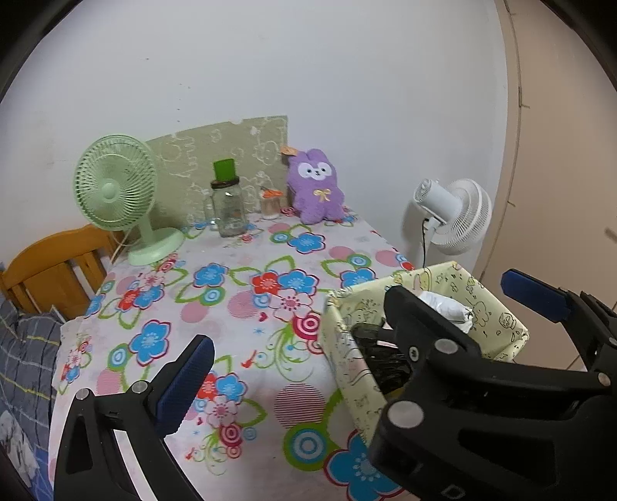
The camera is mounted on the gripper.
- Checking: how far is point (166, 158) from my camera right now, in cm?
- I'd estimate 51.8 centimeters.
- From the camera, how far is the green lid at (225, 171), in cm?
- It's about 48.6 centimeters away.
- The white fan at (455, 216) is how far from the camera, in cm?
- It's about 67.3 centimeters away.
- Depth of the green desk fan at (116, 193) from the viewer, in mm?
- Close to 333 millimeters.
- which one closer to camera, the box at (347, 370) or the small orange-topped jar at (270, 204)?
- The box is closer.
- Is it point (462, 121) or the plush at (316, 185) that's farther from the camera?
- The more distant is point (462, 121).
